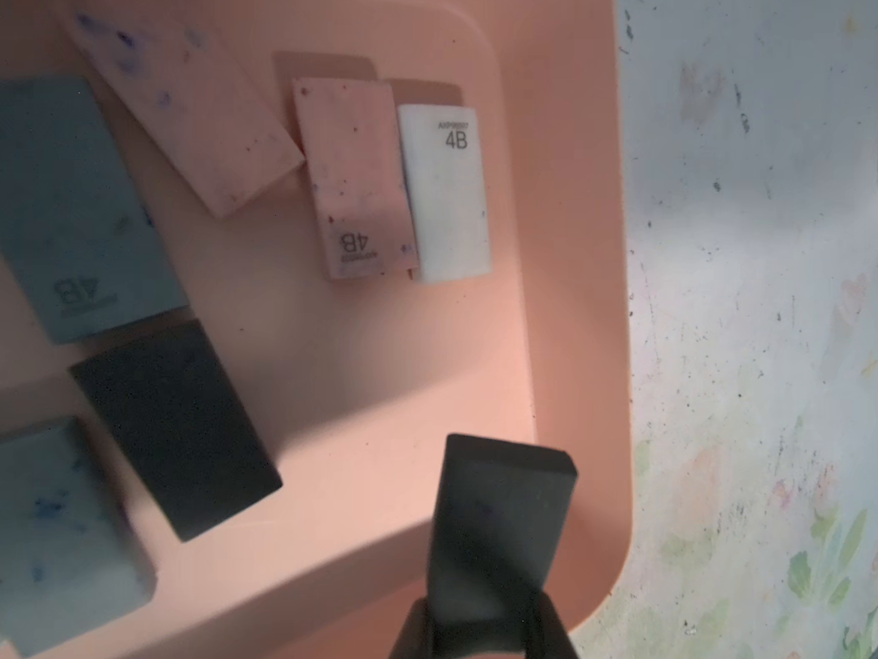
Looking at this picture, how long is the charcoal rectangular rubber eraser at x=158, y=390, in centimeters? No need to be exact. 5 cm
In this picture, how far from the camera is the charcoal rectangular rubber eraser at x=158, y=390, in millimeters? 91 mm
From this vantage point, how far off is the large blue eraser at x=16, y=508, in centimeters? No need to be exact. 8 cm
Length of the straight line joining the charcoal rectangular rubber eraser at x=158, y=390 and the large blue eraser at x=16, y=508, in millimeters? 32 mm
